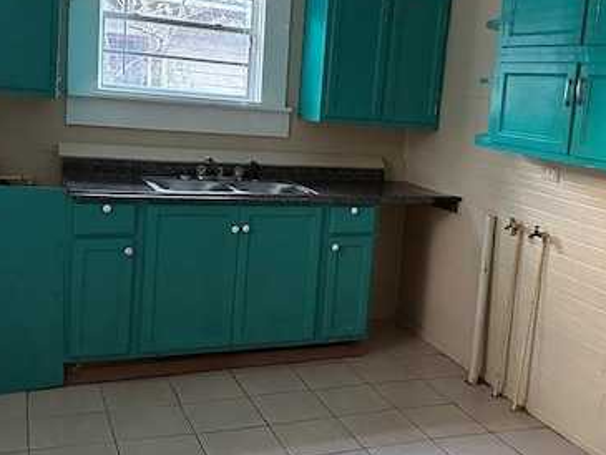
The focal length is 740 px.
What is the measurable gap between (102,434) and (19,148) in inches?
60.0

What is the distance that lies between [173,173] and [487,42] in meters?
1.82

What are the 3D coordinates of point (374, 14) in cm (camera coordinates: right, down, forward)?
(39, -117, 401)

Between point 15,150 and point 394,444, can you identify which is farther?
point 15,150

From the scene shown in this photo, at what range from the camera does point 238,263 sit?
3.71 meters

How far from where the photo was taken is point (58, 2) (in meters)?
3.48

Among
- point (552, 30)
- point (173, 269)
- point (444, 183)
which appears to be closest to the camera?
point (552, 30)

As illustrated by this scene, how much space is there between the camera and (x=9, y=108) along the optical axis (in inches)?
147

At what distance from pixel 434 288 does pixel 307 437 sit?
154 cm

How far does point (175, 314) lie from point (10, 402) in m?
0.79

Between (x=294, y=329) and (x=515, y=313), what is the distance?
1128 millimetres

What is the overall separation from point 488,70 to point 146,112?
1.82 m

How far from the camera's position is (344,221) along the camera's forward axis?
12.7 ft

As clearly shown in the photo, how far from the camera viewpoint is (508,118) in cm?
333

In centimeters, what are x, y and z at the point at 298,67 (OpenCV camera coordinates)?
(-3, -92, 426)

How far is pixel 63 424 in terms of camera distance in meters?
3.17

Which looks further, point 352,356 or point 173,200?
point 352,356

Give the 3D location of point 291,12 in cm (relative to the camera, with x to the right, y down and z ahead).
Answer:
(-6, -122, 417)

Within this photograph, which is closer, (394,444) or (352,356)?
(394,444)

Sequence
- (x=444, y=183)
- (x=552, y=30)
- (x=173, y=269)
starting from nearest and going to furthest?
(x=552, y=30)
(x=173, y=269)
(x=444, y=183)

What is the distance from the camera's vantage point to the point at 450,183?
4190mm

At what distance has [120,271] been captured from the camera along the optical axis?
352 centimetres

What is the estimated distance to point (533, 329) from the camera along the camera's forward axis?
11.5ft
